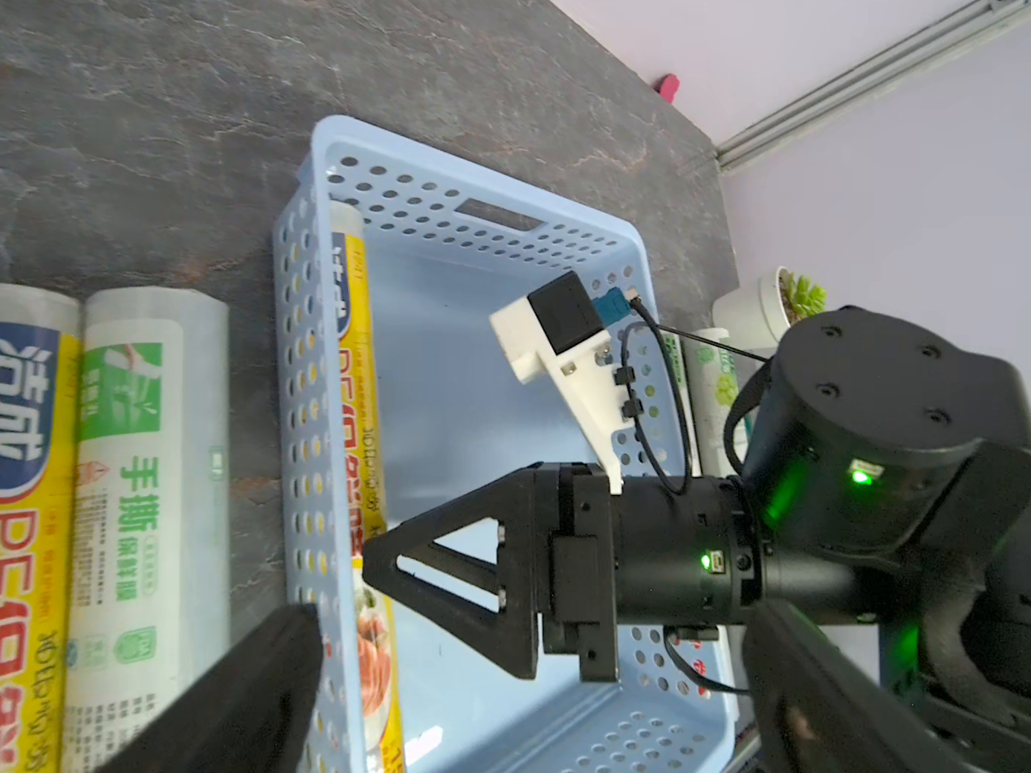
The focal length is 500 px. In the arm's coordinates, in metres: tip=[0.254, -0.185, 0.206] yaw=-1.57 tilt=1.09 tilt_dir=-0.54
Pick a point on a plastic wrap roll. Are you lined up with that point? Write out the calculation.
Plastic wrap roll: pixel (153, 428)
Going straight down, the gripper lands at: (220, 593)
Offset right in the image ~ -0.045 m
Offset up in the image ~ 0.053 m
Image right, in the arm's axes = (cos(yaw), sin(yaw)) = (cos(-1.57), sin(-1.57)) = (0.001, -1.000)
Image up, in the arm's axes = (-sin(yaw), cos(yaw)) = (1.000, 0.001)
Move = offset right * image right + offset up * image up = -0.045 * (0.001, -1.000) + 0.053 * (1.000, 0.001) = (0.053, 0.045) m
New position = tip + move = (0.254, -0.185) + (0.053, 0.045) = (0.307, -0.140) m
Distance to move = sqrt(0.053**2 + 0.045**2) = 0.070 m
Lined up (within 0.02 m)? 0.070 >= 0.02, so no
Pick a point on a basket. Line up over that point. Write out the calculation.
Basket: pixel (470, 235)
Going straight down, the gripper lands at: (220, 593)
Offset right in the image ~ 0.095 m
Offset up in the image ~ 0.197 m
Image right, in the arm's axes = (cos(yaw), sin(yaw)) = (cos(-1.57), sin(-1.57)) = (0.001, -1.000)
Image up, in the arm's axes = (-sin(yaw), cos(yaw)) = (1.000, 0.001)
Move = offset right * image right + offset up * image up = 0.095 * (0.001, -1.000) + 0.197 * (1.000, 0.001) = (0.197, -0.095) m
New position = tip + move = (0.254, -0.185) + (0.197, -0.095) = (0.451, -0.280) m
Distance to move = sqrt(0.197**2 + (-0.095)**2) = 0.219 m
Lined up to begin with (within 0.02 m)? 0.219 >= 0.02, so no
